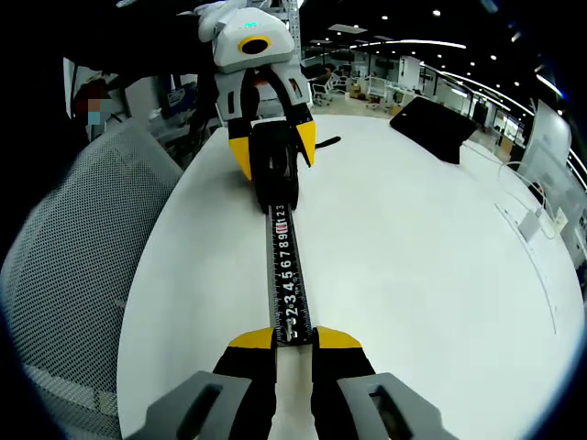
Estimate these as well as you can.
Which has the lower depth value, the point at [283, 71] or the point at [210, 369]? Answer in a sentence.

Pretty sure it's the point at [210, 369].

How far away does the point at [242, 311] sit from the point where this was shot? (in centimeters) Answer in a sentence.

I'd say 13.6 centimeters.

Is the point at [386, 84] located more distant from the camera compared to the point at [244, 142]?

yep

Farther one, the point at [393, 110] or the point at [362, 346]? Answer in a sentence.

The farther one is the point at [393, 110].

